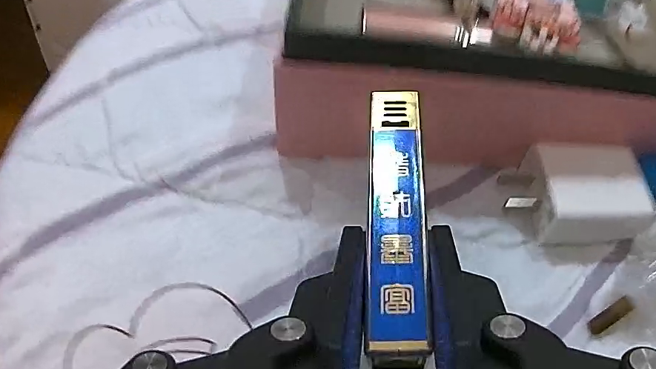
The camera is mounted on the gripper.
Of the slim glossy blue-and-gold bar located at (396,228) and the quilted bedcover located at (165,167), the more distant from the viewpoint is the quilted bedcover.
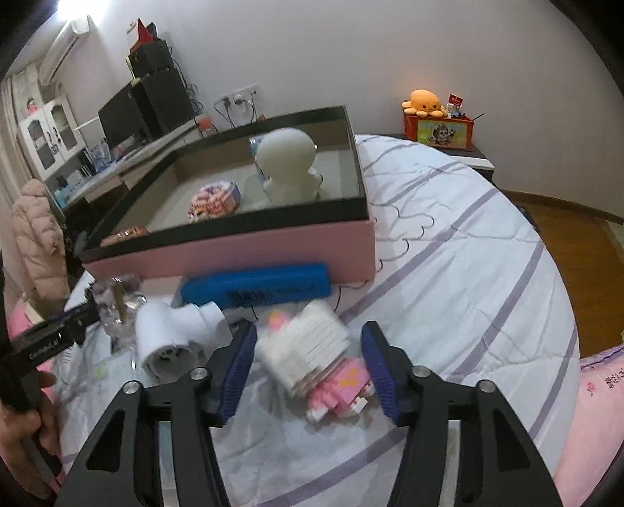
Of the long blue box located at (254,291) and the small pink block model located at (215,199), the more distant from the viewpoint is the small pink block model.
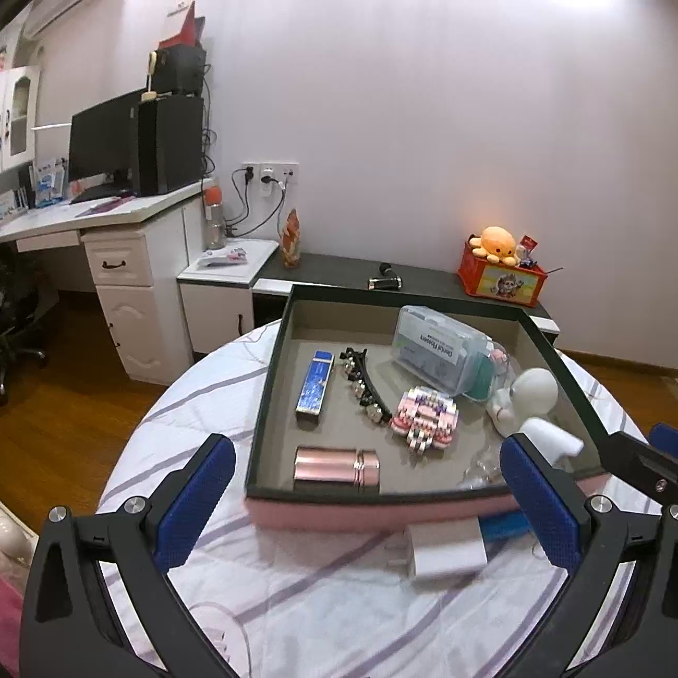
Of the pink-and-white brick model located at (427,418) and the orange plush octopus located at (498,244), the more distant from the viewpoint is the orange plush octopus.
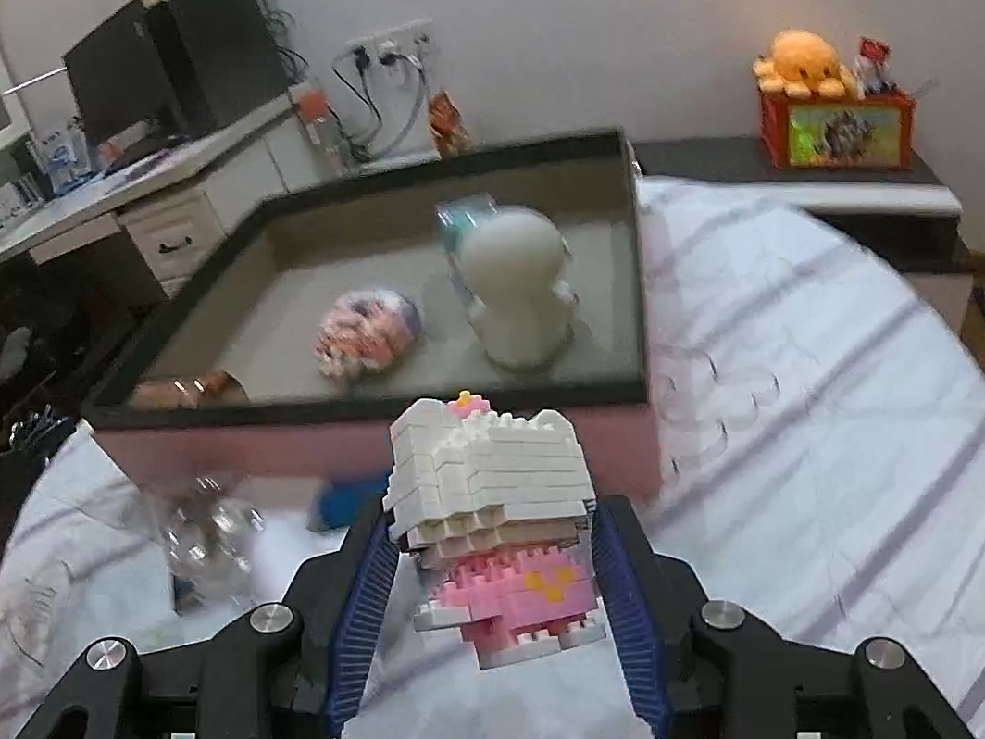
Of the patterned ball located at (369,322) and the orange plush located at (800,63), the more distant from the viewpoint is the orange plush.
